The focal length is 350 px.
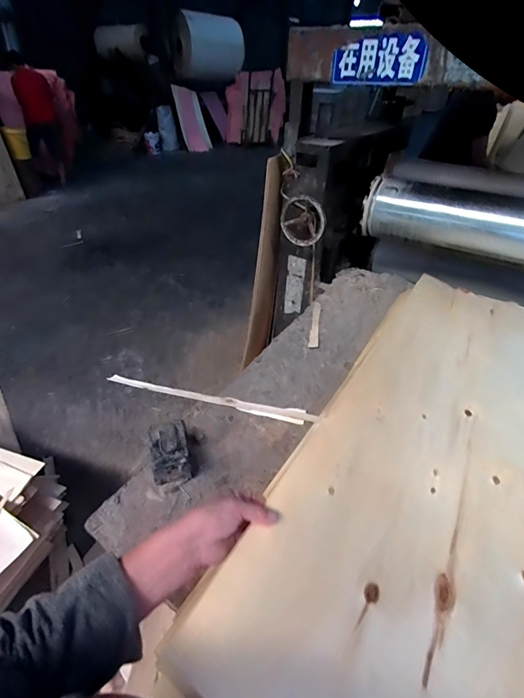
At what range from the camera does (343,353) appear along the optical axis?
989 mm

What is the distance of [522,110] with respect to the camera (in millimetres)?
1992

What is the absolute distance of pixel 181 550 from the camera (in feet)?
1.22

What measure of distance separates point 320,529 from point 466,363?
619 millimetres

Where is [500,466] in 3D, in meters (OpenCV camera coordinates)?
(0.435, 0.214, 0.643)

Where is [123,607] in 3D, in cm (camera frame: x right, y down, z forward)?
(-13.2, 24.7, 33.6)

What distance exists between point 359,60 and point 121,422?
66.05 inches

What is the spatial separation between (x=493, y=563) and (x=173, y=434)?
562 mm

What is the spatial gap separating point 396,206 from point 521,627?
1.11 m

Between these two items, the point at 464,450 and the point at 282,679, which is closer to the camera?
the point at 282,679

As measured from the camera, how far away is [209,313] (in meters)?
2.51

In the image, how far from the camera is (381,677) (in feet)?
1.28

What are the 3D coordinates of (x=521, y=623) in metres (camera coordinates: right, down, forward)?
(0.344, 0.364, 0.467)

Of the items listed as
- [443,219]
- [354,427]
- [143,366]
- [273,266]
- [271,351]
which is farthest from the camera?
[143,366]

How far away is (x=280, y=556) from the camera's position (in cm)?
40.8

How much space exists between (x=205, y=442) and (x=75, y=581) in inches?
16.27

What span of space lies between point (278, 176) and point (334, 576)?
1118mm

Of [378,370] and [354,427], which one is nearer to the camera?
[354,427]

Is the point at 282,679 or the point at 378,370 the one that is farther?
the point at 378,370

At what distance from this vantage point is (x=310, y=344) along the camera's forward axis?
1.00 meters

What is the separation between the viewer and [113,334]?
2.32m

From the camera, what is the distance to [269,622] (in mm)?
371

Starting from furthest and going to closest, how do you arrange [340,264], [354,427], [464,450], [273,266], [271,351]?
[340,264] > [273,266] > [271,351] > [464,450] > [354,427]
